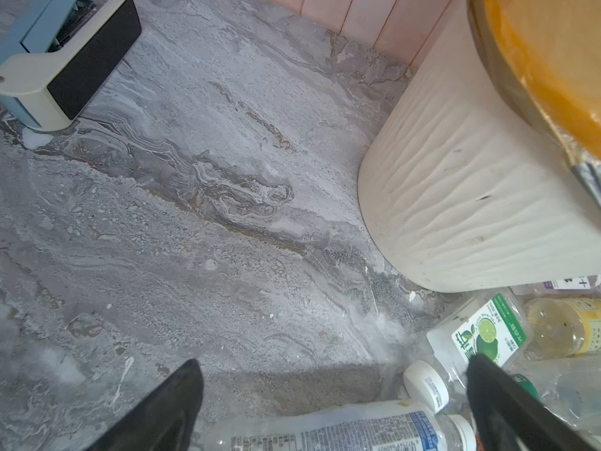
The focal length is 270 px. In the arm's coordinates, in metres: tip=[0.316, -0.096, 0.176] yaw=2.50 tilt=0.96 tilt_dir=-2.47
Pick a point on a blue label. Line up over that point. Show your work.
Blue label: pixel (423, 426)
Spot straight below the gripper: (266, 364)
Error right in the image ≈ 0.115 m
Error up in the image ≈ -0.040 m
Image right, in the arm's axes = (cos(yaw), sin(yaw)) = (cos(2.50), sin(2.50)) = (-0.801, 0.598)
Image up, in the arm's axes = (-sin(yaw), cos(yaw)) = (-0.598, -0.801)
Move = error right × image right + error up × image up = 0.115 × (-0.801, 0.598) + (-0.040) × (-0.598, -0.801) = (-0.068, 0.101) m
New position = tip + move = (0.316, -0.096) + (-0.068, 0.101) = (0.248, 0.005) m
Length of the move = √((-0.068)² + 0.101²) = 0.122 m
Lined up to begin with (within 0.02 m)? 0.122 ≥ 0.02, so no
